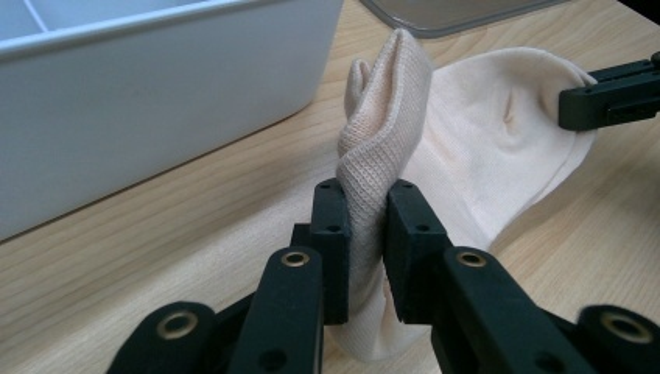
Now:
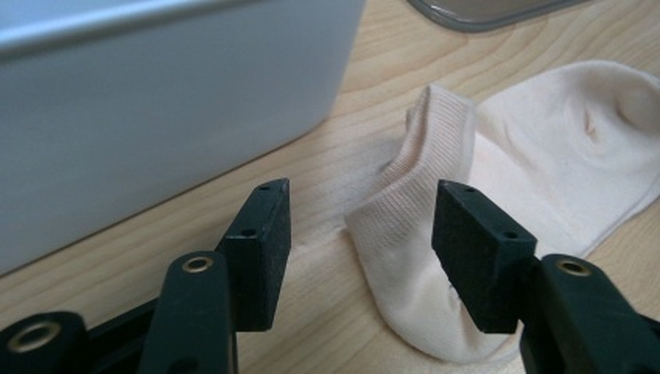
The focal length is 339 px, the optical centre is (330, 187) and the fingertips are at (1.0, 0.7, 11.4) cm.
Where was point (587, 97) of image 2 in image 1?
[512, 84]
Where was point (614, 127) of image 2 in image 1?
[531, 115]
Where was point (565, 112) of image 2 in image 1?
[488, 100]
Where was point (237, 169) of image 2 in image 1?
[245, 138]
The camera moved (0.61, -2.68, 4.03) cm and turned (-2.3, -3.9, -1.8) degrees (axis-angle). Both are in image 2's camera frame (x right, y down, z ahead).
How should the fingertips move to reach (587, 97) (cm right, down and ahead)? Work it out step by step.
In image 1: (512, 84)
Lens distortion: small
Without the rotation = (512, 84) rotated by (2.3, 3.9, 1.8) degrees = (549, 71)
Shift in x = 549 - 587 = -38 px
Pixels from centre = 549 - 330 = 219 px
Depth = (focal length × move right - pixels from centre × move ahead) / shift = (339 × 0.61 - 219 × 4.03) / (-38) = (206.79 - 882.57) / (-38) = -675.78 / (-38) = 17.8 cm
Right of the camera ≈ 13.7 cm
Down from the camera ≈ -4.8 cm
Offset = (right, down, depth) - fingertips = (13.7, -4.8, 17.8) - (1.0, 0.7, 11.4) = (12.7, -5.5, 6.4) cm
Between the fingers? no
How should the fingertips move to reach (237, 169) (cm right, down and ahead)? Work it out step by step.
In image 1: (245, 138)
Lens distortion: small
Without the rotation = (245, 138) rotated by (2.3, 3.9, 1.8) degrees = (270, 123)
Shift in y = 123 - 169 = -46 px
Pixels from centre = 123 - 187 = -64 px
Depth = (focal length × move down - pixels from centre × move ahead) / shift = (339 × (-2.68) - (-64) × 4.03) / (-46) = (-908.52 - (-257.92)) / (-46) = -650.6 / (-46) = 14.1 cm
Right of the camera = (x - centre x) × depth / focal length = (237 - 330) × 14.1 / 339 = -3.9 cm
Down from the camera = (y - centre y) × depth / focal length = (169 - 187) × 14.1 / 339 = -0.7 cm
Offset = (right, down, depth) - fingertips = (-3.9, -0.7, 14.1) - (1.0, 0.7, 11.4) = (-4.9, -1.4, 2.7) cm
Between the fingers? no
